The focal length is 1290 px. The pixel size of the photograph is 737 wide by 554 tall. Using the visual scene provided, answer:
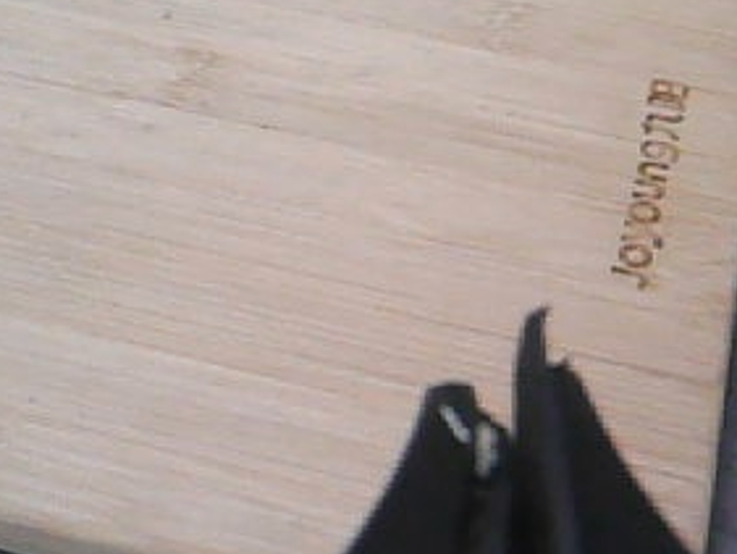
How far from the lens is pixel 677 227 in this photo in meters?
0.300

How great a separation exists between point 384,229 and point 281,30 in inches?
3.01

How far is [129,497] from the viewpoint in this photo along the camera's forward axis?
261mm

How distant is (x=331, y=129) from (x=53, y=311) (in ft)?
0.261

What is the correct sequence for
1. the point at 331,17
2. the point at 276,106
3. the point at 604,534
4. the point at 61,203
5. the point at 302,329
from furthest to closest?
the point at 331,17 > the point at 276,106 > the point at 61,203 > the point at 302,329 > the point at 604,534

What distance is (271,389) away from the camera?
0.275 meters

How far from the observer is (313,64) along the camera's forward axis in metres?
0.338

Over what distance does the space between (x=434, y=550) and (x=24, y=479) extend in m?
0.192

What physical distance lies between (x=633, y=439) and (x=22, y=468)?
0.121m

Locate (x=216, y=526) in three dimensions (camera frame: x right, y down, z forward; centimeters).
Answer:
(-2.8, 4.7, 25.7)

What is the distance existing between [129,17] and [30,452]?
13.2 cm

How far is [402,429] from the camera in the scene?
0.880 ft

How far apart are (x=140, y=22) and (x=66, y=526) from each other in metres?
0.146

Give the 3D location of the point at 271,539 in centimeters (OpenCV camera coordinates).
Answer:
(-1.8, 4.9, 25.5)

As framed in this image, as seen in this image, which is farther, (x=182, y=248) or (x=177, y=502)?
(x=182, y=248)

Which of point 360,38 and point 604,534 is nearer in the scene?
point 604,534

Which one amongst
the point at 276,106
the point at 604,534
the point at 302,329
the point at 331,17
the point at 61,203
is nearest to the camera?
the point at 604,534

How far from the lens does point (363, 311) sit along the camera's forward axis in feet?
0.940

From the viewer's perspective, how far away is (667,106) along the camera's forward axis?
0.326 meters

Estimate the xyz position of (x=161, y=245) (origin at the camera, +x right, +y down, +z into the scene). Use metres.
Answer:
(-0.047, -0.007, 0.299)

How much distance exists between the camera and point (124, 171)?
314 mm

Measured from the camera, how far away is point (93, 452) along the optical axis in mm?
267

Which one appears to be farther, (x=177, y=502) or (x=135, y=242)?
(x=135, y=242)
